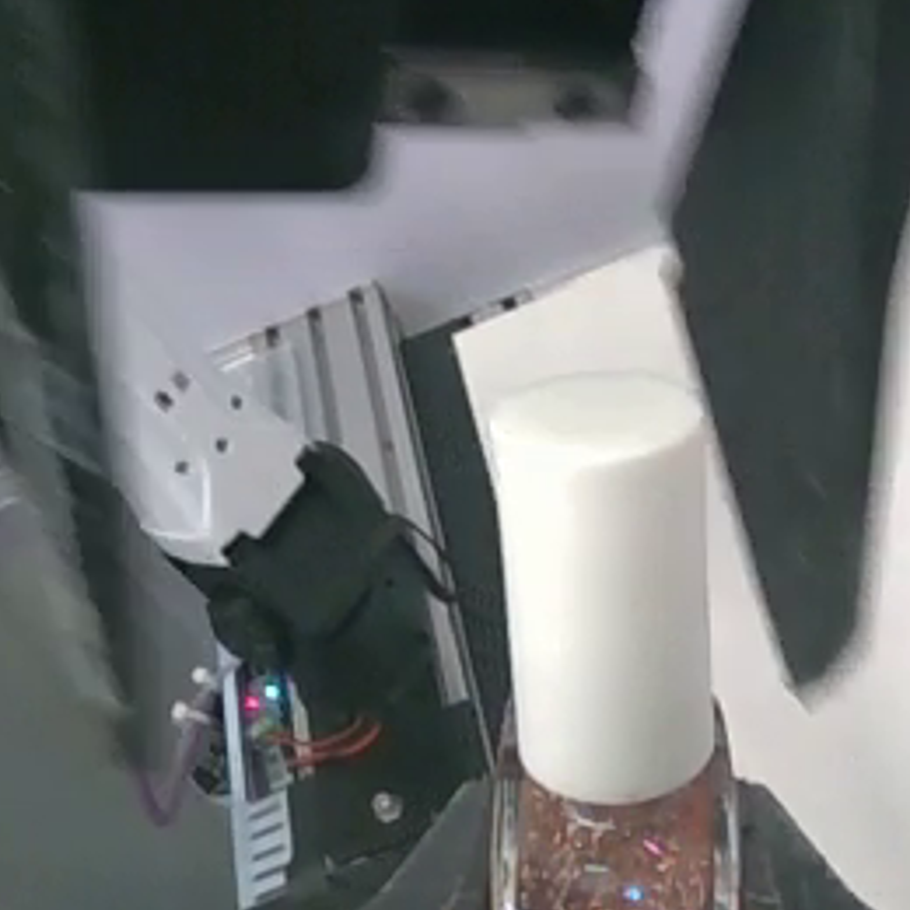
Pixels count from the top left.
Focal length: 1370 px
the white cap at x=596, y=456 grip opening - 14 mm
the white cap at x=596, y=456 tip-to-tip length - 32 mm
